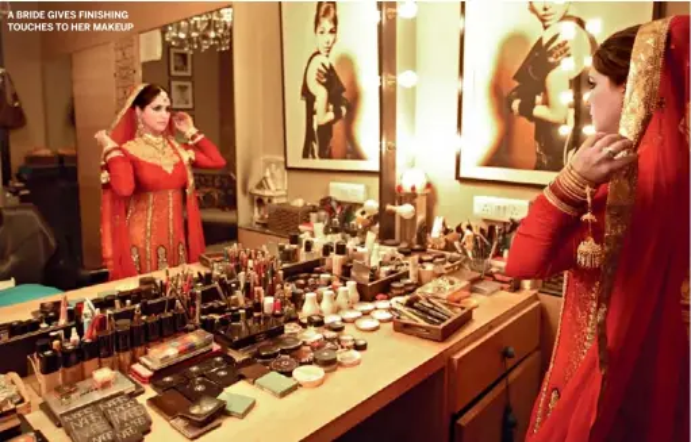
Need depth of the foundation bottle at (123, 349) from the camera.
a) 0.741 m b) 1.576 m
b

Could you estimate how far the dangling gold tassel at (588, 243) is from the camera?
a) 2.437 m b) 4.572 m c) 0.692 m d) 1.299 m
d

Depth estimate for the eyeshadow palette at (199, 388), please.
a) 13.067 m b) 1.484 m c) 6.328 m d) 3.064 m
b

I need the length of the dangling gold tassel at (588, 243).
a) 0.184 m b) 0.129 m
b

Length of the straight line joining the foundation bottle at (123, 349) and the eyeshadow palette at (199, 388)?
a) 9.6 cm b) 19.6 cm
b

